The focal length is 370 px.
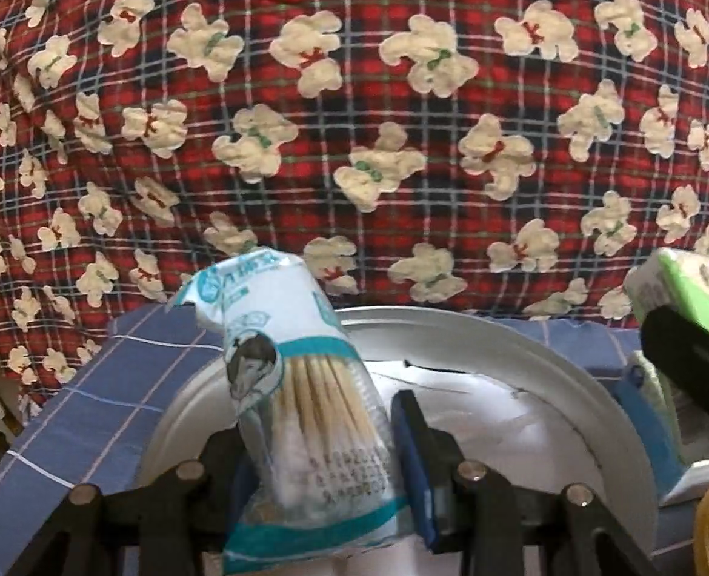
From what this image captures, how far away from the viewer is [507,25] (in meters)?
0.229

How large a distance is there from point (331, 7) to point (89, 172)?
32.3 centimetres

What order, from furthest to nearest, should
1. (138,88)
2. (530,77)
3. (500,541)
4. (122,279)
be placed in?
(122,279) → (138,88) → (530,77) → (500,541)

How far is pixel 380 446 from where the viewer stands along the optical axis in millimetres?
89

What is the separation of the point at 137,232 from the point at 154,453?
0.309 metres

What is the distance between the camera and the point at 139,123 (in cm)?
28.6

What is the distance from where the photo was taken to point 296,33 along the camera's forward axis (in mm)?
249

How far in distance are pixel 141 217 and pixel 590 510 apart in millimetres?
445

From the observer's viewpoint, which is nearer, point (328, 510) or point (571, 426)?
point (328, 510)

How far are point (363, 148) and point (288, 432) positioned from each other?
0.262 meters

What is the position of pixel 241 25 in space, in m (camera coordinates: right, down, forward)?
(-0.091, -0.224, 0.246)

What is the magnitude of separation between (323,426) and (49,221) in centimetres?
52.7

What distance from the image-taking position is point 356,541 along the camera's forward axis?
70 mm

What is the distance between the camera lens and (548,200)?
0.304 m

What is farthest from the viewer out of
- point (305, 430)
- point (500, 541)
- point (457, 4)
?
point (457, 4)

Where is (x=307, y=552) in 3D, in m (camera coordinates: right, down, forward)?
(-0.009, 0.057, 0.065)

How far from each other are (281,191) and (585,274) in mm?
321

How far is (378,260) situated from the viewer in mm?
351

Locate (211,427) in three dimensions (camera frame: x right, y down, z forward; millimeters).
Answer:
(-94, 92, 218)

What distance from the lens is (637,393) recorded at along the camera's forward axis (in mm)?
230

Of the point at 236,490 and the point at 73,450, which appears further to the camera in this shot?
the point at 73,450

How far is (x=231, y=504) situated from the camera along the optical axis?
0.219 ft

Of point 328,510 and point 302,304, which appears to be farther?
point 302,304
